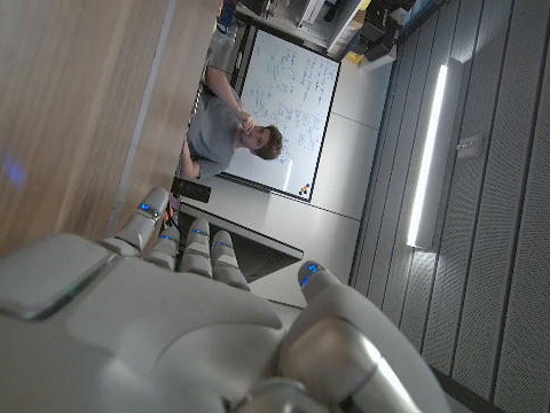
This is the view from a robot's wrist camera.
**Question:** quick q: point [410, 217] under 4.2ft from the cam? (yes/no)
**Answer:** no

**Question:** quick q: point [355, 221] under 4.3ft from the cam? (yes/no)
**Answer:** no

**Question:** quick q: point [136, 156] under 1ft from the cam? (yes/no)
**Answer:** yes

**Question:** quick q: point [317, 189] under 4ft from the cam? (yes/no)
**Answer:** no

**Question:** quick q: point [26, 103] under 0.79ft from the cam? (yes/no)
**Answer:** yes

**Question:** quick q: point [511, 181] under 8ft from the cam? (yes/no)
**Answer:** yes

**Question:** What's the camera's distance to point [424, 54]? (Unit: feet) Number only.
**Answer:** 7.6

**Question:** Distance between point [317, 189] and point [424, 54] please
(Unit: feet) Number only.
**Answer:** 4.5

